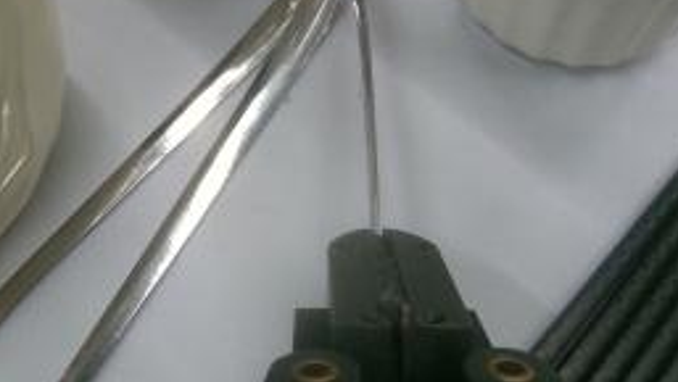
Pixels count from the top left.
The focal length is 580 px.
- Give me the depth of pixel (43,267). Give it in metres. Reply in plain English.
- The depth of pixel (43,267) is 0.128 m.
- What's the camera depth reading for pixel (180,40) in metres? Reply in plain English.
- Along the camera's viewing axis, pixel (180,40) is 0.156 m out.
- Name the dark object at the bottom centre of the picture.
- a robot gripper
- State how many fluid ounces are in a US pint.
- 16 fluid ounces
- i need the depth for the thin metal utensil at (365,90)
Give it in metres. Reply in plain English.
- Along the camera's viewing axis, the thin metal utensil at (365,90) is 0.148 m out.
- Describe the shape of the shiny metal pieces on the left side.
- long, thin and straight
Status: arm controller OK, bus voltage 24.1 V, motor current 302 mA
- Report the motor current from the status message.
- The motor current is 302 mA.
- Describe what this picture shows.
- A black gripper points at a thin metal strip on a white surface, with more shiny metal strips, pale rounded objects and a dark ridged object around it.
- So how far away from us is pixel (373,3) in this picture in metres? Reply in plain English.
- By my estimate, pixel (373,3) is 0.160 m from the camera.
